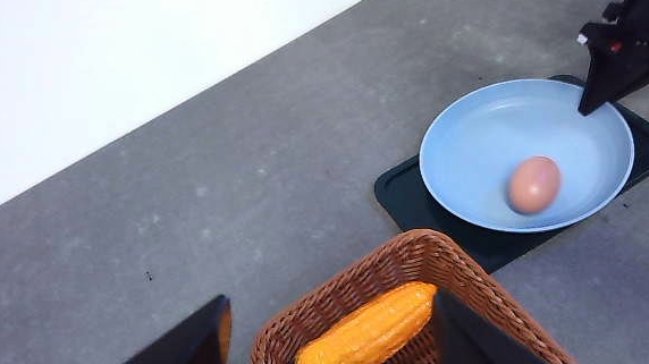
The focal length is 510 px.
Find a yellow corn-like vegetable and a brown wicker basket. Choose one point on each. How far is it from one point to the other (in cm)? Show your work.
Yellow corn-like vegetable: pixel (376, 330), depth ≈ 42.0 cm
Brown wicker basket: pixel (423, 255), depth ≈ 46.2 cm
Gap in the image plane ≈ 7.1 cm
Depth gap = 46.2 - 42.0 = 4.2 cm
Distance = √(gap in the image plane² + depth gap²) = √(7.1² + 4.2²) = 8.2 cm
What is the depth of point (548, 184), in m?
0.49
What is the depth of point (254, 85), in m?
0.79
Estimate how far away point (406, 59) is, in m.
0.73
